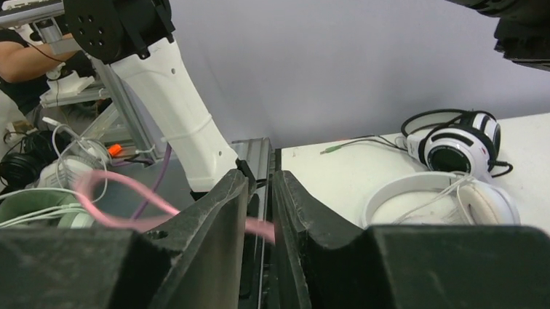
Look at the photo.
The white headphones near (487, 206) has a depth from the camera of 40.4 cm.
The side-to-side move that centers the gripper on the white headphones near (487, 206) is 29.0 cm right.
